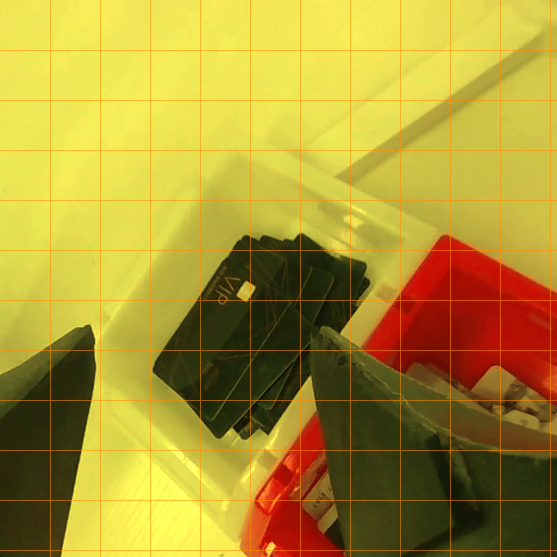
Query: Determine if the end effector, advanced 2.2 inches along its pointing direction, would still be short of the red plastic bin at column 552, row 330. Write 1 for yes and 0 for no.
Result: 0
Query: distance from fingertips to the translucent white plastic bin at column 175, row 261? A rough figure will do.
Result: 5 inches
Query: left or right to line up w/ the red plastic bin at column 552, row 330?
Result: right
